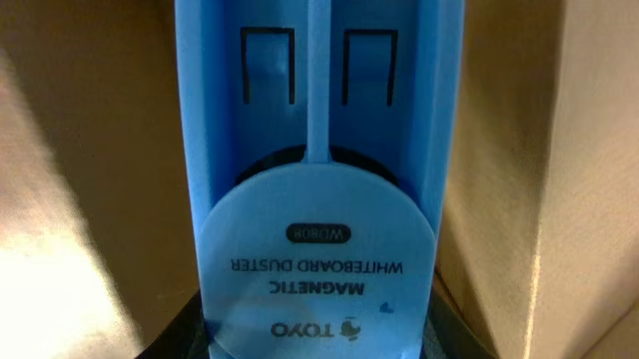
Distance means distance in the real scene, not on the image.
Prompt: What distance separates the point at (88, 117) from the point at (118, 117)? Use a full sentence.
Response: In the real scene, the point at (88, 117) and the point at (118, 117) are separated by 1.8 centimetres, point to point.

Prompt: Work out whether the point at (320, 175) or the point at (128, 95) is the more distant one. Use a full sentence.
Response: In this photo, of the point at (320, 175) and the point at (128, 95), the more distant one is the point at (128, 95).

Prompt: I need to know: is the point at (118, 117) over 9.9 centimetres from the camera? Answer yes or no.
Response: Yes.

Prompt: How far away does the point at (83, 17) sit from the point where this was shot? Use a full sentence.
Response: Looking through the camera, the point at (83, 17) is about 16.7 centimetres away.

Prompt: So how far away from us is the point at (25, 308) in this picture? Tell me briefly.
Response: The point at (25, 308) sits 23.8 centimetres from the camera.

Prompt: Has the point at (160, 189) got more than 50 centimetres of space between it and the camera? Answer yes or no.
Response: No.

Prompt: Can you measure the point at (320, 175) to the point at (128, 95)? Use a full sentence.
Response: Measured in 3D, the distance from the point at (320, 175) to the point at (128, 95) is 16.5 centimetres.

